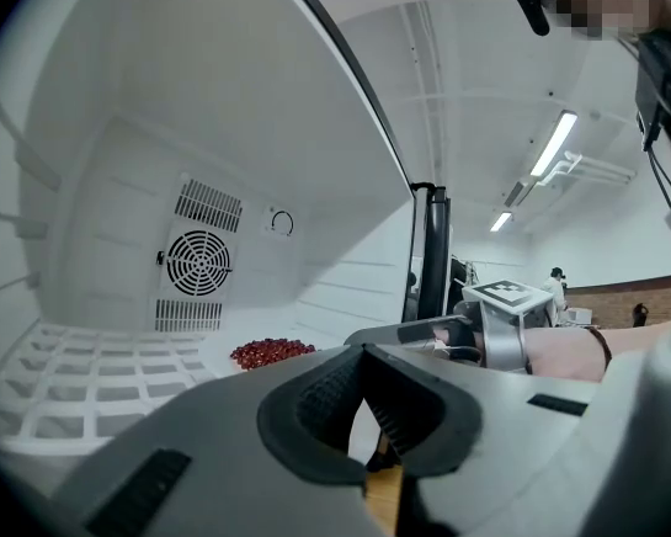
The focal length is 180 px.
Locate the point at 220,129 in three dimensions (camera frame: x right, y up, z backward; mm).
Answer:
(-116, 132, -141)

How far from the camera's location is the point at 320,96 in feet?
0.35

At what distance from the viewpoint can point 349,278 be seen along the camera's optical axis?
28.3 cm

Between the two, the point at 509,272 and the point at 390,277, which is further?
the point at 509,272

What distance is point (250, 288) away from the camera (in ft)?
0.90

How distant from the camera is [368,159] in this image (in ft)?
0.57

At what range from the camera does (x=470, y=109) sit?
146.9 centimetres

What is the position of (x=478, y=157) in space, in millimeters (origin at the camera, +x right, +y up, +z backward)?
(2272, 1799, -2176)

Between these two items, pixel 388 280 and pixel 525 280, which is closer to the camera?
pixel 388 280

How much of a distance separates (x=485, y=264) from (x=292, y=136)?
5.71 metres

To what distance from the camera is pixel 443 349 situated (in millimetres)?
118

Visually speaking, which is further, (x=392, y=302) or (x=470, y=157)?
(x=470, y=157)

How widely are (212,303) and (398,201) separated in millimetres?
293

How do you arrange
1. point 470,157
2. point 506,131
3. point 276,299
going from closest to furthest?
point 276,299 → point 506,131 → point 470,157

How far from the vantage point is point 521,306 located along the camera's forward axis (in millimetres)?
96

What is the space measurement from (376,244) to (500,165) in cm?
366.4

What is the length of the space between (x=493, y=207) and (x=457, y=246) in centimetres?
146.7

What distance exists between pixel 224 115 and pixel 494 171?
392.5 centimetres

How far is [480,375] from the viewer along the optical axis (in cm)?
5.9

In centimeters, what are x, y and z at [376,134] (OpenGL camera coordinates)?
(3.4, 11.9, -13.9)

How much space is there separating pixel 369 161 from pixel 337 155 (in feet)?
0.12

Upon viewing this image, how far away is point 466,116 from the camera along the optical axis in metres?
1.60

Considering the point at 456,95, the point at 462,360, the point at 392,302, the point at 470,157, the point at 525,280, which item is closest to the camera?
the point at 462,360
